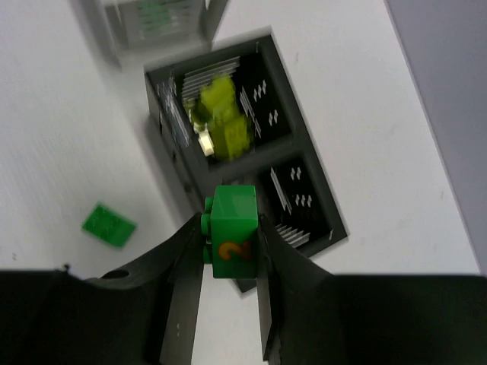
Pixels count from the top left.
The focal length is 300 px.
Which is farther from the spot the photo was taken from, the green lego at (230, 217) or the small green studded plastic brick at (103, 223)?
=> the small green studded plastic brick
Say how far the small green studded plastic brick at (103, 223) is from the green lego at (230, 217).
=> 23.6 cm
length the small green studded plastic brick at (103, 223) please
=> 4.6 cm
